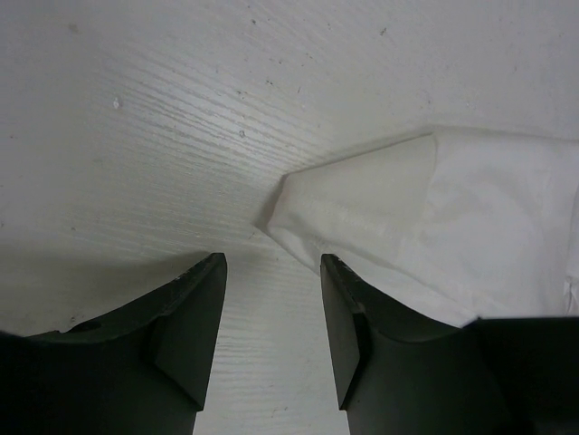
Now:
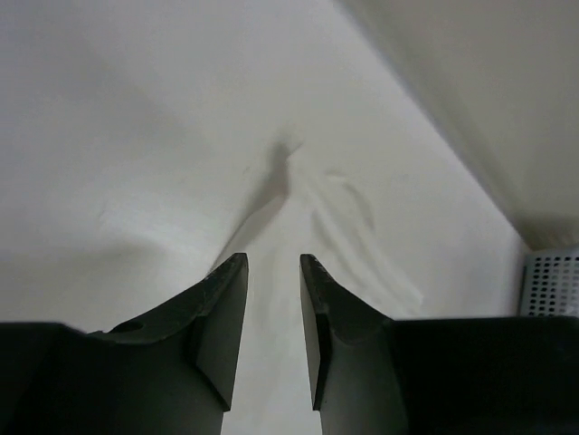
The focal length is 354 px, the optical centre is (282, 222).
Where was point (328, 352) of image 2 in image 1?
on the gripper
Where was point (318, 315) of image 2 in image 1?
on the gripper
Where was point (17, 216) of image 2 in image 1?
out of view
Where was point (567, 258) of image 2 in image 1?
out of view
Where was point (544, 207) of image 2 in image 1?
out of view
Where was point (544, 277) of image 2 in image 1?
out of view
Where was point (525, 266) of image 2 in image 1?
out of view
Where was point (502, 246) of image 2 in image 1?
out of view
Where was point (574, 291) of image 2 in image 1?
out of view
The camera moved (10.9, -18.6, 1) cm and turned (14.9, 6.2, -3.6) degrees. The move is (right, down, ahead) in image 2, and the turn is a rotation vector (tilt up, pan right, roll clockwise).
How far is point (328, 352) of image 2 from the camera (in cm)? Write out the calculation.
Same point in image 1: it moves with the camera, so can't triangulate
Depth by eye: about 7.0 cm
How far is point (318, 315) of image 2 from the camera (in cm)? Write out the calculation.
Same point in image 1: it moves with the camera, so can't triangulate
Depth by eye: about 8.6 cm
